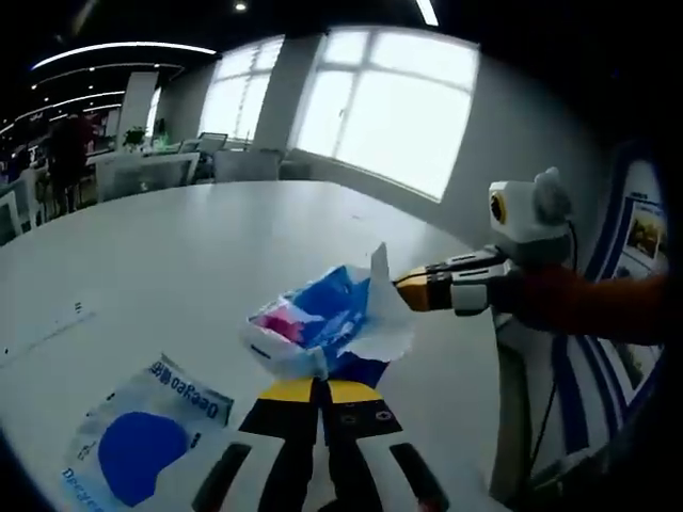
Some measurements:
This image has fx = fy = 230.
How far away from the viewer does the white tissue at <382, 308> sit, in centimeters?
About 13.8 cm
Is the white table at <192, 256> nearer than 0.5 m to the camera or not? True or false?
True
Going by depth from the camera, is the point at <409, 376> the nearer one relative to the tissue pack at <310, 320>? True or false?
False
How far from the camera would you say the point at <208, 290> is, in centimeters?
About 30.9 cm
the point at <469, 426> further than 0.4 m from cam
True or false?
False
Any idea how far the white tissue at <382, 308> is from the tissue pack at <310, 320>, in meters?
About 0.046 m
